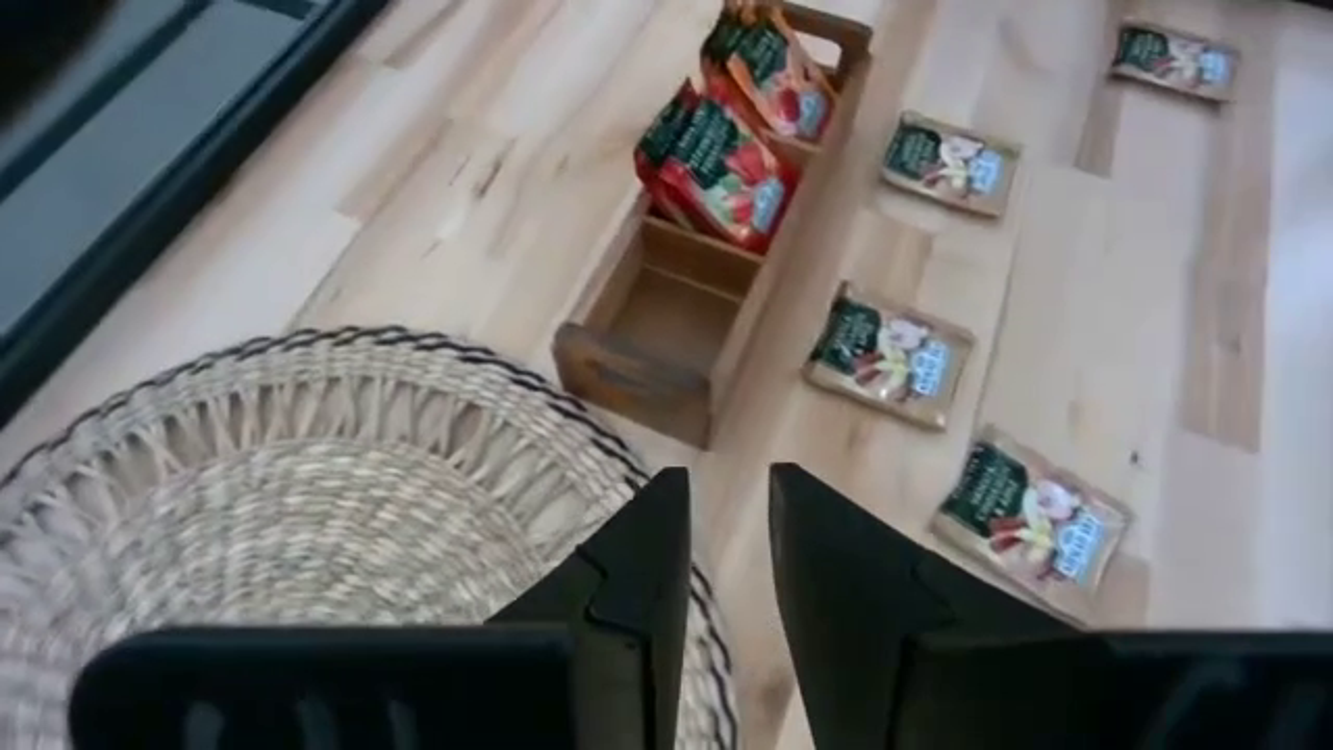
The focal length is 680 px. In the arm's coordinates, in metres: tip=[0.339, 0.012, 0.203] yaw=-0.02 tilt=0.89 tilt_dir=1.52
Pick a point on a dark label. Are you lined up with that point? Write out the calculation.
Dark label: at (913, 148)
Going straight down, the gripper lands at: (679, 673)
Offset right in the image ≈ 0.144 m
Offset up in the image ≈ 0.290 m
Image right, in the arm's axes = (cos(yaw), sin(yaw)) = (cos(-0.02), sin(-0.02)) = (1.000, -0.020)
Image up, in the arm's axes = (-sin(yaw), cos(yaw)) = (0.020, 1.000)
Move = offset right · image right + offset up · image up = 0.144 · (1.000, -0.020) + 0.290 · (0.020, 1.000) = (0.150, 0.287) m
New position = tip + move = (0.339, 0.012) + (0.150, 0.287) = (0.489, 0.299) m
Length of the move = √(0.150² + 0.287²) = 0.324 m
Lined up (within 0.02 m)? 0.324 ≥ 0.02, so no
